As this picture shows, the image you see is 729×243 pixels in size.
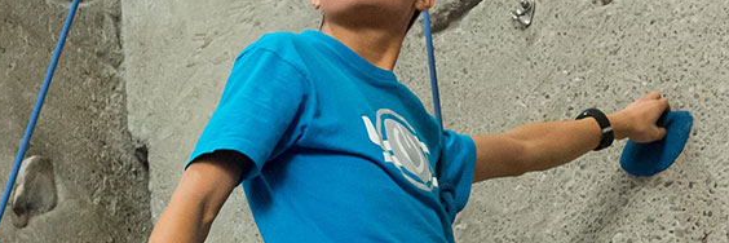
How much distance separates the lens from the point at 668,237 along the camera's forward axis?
1393mm

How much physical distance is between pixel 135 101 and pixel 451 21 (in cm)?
61

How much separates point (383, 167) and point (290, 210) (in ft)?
0.29

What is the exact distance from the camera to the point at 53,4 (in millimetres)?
2039

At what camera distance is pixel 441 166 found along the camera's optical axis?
124 cm

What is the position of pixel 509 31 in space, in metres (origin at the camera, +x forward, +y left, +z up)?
(1.61, -0.18, 0.11)

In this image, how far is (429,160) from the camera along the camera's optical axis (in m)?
1.18

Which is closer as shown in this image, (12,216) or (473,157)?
(473,157)

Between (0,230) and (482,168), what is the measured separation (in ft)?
2.53

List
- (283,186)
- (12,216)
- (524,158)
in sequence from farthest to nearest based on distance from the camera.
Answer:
(12,216)
(524,158)
(283,186)

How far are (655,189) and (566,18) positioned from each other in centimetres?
24

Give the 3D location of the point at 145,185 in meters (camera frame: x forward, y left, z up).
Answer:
(2.03, 0.34, -0.10)

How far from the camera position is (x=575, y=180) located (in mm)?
1490

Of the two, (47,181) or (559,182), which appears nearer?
(559,182)

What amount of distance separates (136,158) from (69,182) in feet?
0.51

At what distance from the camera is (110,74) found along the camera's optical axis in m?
2.08

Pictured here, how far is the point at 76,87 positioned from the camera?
1.99m

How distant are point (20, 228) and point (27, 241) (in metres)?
0.02

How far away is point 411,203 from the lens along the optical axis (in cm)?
112

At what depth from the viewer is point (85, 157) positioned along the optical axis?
1951 mm

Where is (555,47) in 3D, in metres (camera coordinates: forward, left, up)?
(1.55, -0.23, 0.09)

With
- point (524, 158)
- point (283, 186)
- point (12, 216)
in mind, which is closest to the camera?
point (283, 186)
